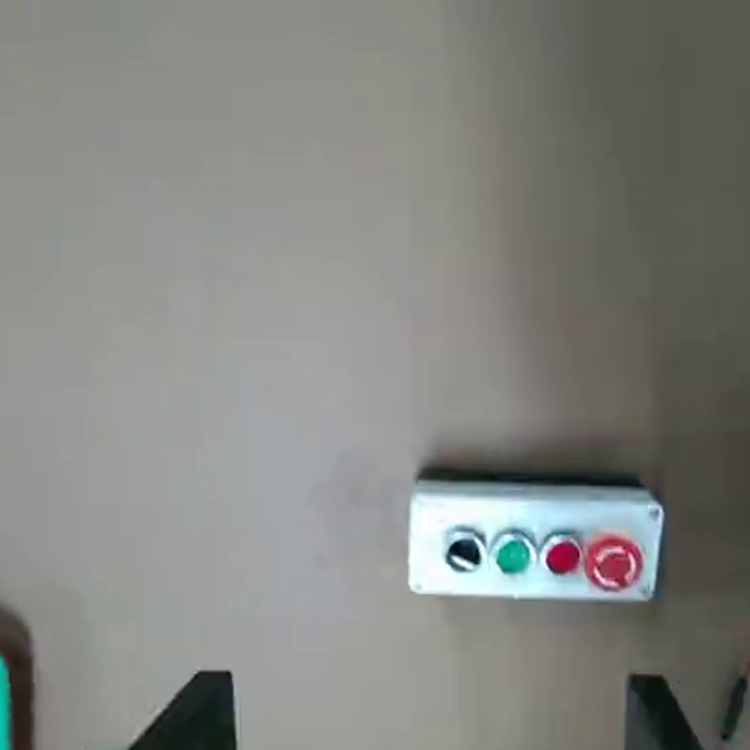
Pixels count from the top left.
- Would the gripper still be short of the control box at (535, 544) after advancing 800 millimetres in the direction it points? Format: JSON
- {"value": false}
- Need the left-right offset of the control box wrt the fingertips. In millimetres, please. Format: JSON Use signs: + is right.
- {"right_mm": 45}
